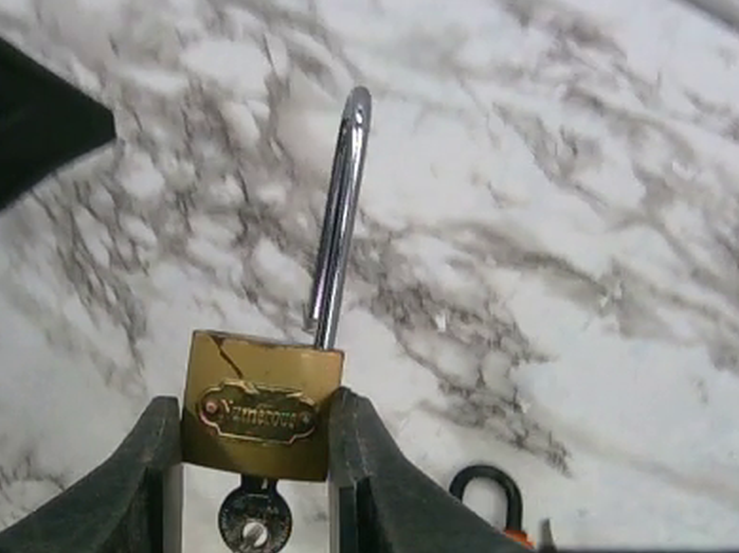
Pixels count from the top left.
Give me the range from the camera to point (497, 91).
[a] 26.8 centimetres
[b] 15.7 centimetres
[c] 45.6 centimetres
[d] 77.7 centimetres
[c]
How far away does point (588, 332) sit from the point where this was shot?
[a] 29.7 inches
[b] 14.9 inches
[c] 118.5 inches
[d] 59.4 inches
[b]
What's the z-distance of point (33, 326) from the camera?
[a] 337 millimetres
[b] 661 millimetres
[a]
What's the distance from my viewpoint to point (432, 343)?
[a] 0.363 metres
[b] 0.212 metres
[a]
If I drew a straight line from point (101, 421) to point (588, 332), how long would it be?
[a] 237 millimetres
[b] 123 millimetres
[a]
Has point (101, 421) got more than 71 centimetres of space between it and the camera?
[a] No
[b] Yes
[a]
